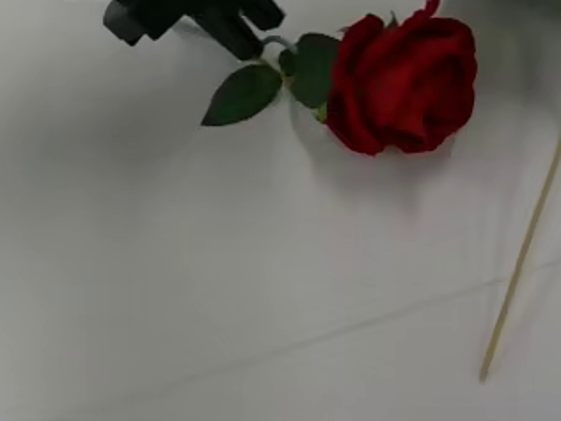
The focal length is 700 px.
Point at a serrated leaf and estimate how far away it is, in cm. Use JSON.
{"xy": [247, 93], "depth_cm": 45.2}
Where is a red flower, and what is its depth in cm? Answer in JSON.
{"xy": [421, 80], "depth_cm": 34.7}
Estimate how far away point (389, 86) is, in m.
0.346
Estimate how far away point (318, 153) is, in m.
0.411
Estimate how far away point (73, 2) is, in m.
0.584
